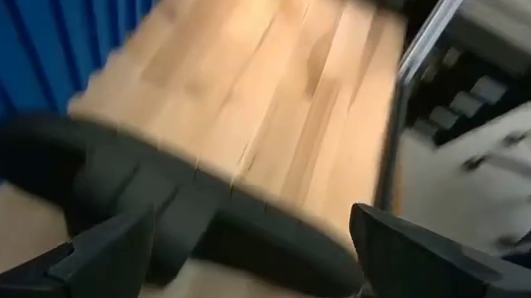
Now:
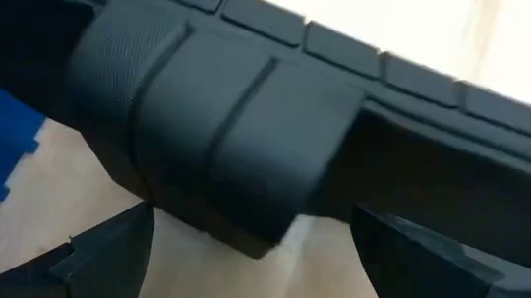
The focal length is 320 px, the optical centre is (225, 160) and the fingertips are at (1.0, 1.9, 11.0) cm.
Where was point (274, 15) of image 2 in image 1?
[180, 164]
